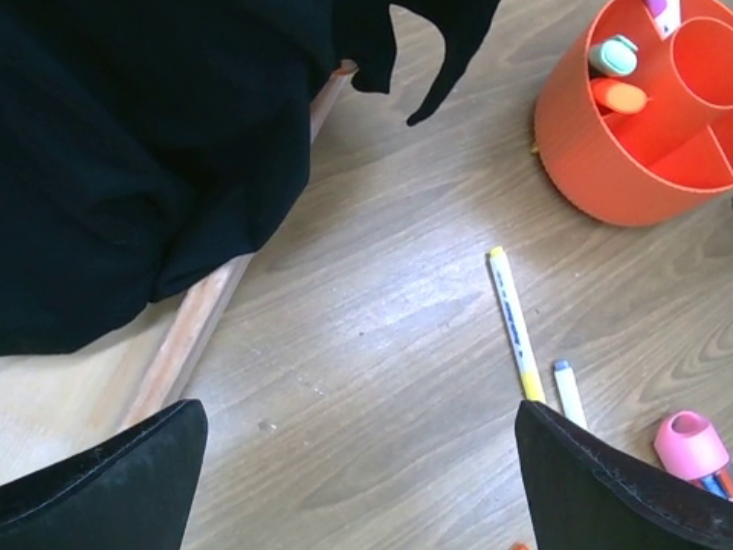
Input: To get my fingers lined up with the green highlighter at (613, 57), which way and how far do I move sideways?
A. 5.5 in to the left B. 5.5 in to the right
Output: B
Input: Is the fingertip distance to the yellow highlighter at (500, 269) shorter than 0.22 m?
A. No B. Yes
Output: A
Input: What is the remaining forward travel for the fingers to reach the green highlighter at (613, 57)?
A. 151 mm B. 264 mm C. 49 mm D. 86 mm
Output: B
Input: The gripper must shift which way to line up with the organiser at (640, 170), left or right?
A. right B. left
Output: A
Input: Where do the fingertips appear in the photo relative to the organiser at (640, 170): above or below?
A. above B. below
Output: B
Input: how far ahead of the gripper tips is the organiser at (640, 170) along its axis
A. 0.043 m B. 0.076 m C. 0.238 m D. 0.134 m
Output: C
